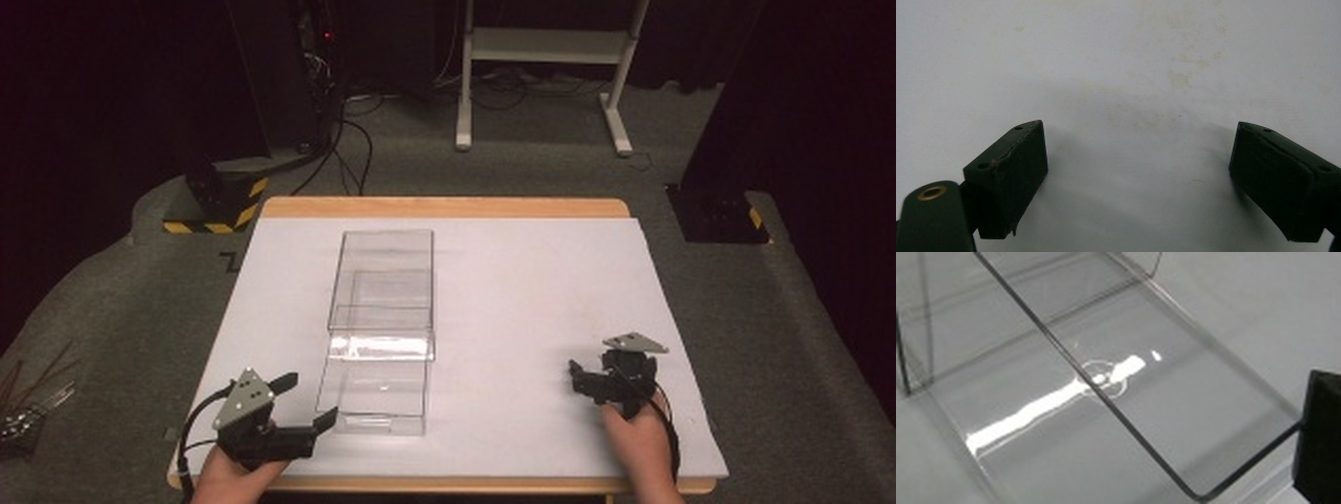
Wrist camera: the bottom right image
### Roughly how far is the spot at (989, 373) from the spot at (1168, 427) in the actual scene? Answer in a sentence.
The distance is about 3.3 inches.

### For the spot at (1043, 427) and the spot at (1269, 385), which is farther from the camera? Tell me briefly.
Probably the spot at (1269, 385).

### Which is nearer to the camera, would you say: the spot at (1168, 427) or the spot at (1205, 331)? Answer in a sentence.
The spot at (1168, 427) is closer.

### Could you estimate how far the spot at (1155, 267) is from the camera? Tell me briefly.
Depth: 11.7 inches.

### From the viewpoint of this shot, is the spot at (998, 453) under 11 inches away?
yep

